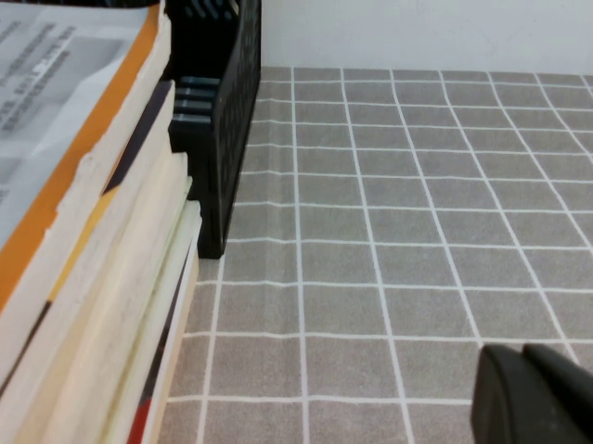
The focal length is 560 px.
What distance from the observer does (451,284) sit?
1.149 ft

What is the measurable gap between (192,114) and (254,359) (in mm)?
266

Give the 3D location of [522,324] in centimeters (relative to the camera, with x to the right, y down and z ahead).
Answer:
(13.1, 6.0, 32.9)

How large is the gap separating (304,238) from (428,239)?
3.31 inches

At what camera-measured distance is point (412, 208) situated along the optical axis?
1.337 feet

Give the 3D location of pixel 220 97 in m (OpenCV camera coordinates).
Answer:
(-0.044, -0.072, 0.328)

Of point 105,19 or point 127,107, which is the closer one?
point 127,107

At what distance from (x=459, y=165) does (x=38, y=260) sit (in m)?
0.38

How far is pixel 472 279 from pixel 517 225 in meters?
0.07

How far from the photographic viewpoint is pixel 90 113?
18.2cm

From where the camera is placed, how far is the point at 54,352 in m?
0.14

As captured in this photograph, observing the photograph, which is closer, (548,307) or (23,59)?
(23,59)

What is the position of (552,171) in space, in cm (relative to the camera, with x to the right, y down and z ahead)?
(20.5, -4.1, 45.6)

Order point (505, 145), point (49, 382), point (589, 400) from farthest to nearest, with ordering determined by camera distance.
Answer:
point (505, 145) → point (49, 382) → point (589, 400)

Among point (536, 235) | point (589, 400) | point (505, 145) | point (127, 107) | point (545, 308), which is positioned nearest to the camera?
point (589, 400)

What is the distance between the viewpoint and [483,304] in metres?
0.34

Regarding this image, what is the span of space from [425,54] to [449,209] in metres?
0.23

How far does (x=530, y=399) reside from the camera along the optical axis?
0.09 m

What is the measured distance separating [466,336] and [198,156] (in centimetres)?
18.1

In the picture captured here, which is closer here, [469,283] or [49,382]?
[49,382]

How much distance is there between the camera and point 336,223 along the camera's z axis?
0.39 metres

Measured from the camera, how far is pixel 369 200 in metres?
0.41

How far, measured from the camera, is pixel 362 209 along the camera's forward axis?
40.3 cm
